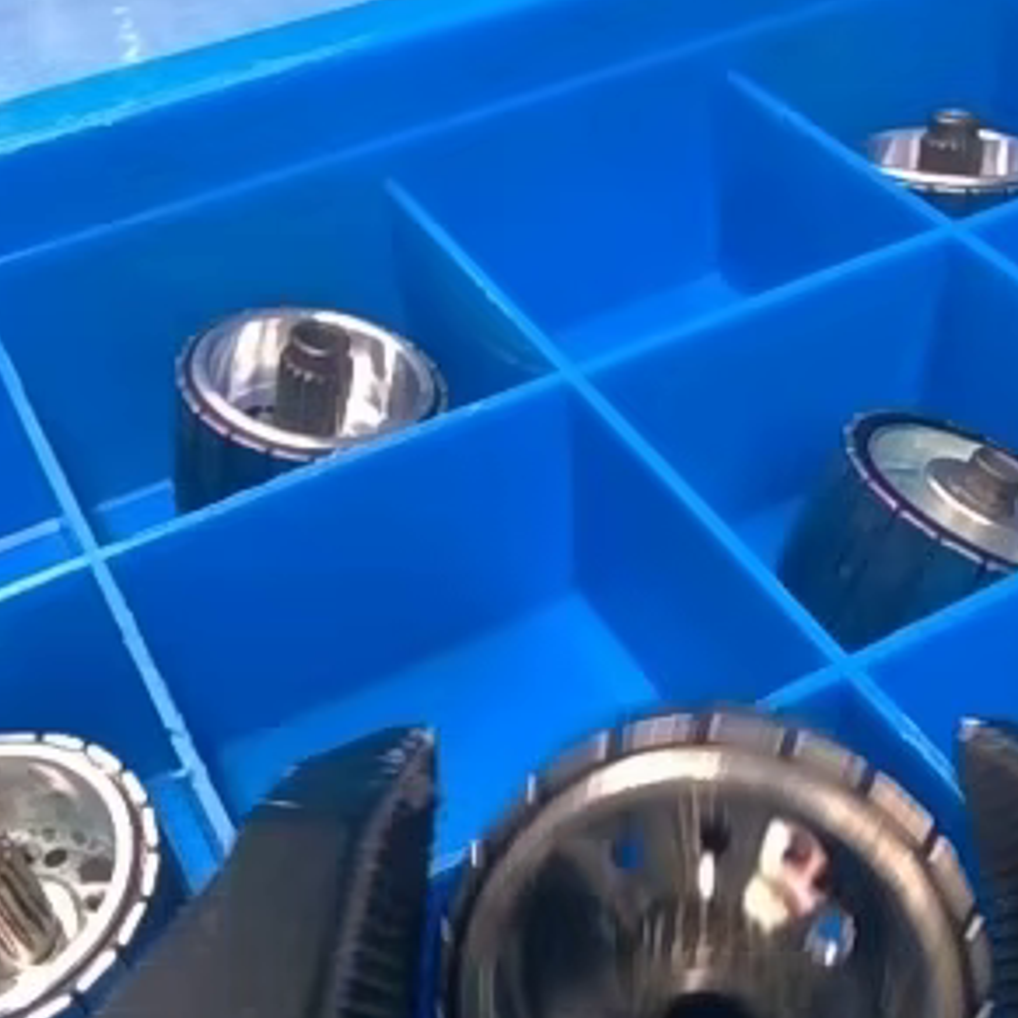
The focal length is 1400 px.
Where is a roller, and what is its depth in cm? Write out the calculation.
Pixel: (708, 981)
Edges: (446, 988), (988, 988)
Apparent size = 988 - 446 = 542 px
Actual size ≈ 3.6 cm
Depth = focal length * actual size / apparent size = 1400 * 3.6 / 542 = 9.3 cm
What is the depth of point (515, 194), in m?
0.185
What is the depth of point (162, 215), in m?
0.162
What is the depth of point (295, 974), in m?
0.068
